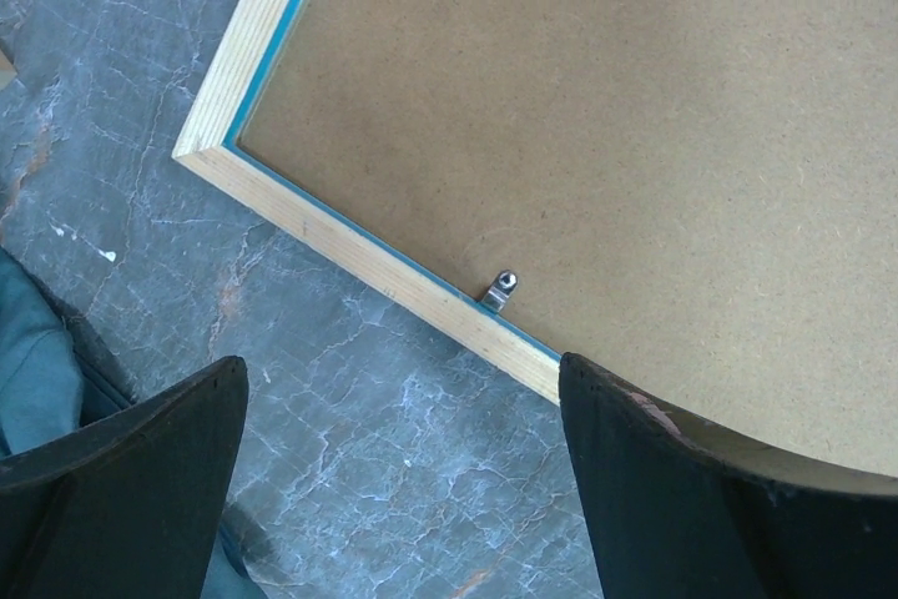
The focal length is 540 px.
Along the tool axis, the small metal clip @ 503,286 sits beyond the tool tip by 5 cm.
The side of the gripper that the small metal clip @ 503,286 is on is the right.
